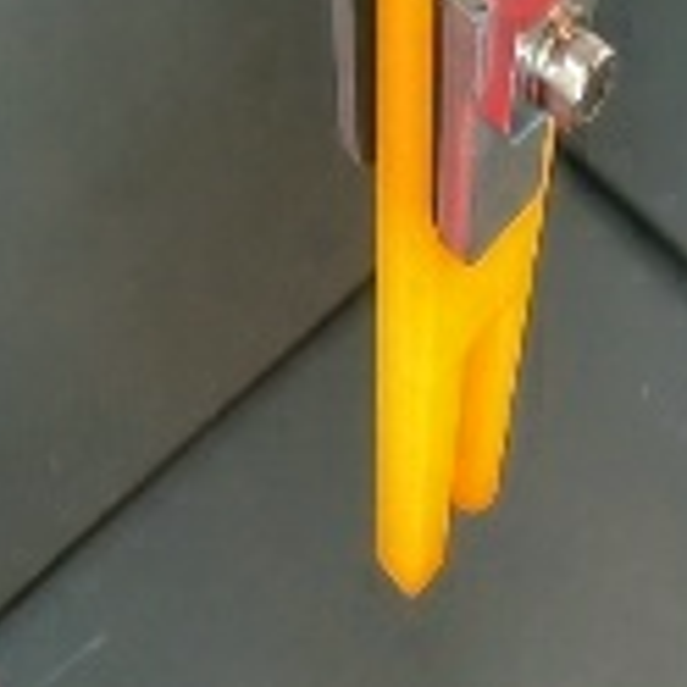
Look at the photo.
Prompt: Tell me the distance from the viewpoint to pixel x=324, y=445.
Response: about 0.356 m

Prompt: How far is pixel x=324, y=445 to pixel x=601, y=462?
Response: about 0.114 m

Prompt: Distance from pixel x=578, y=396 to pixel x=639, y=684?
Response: about 0.095 m

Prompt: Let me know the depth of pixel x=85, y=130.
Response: about 0.325 m

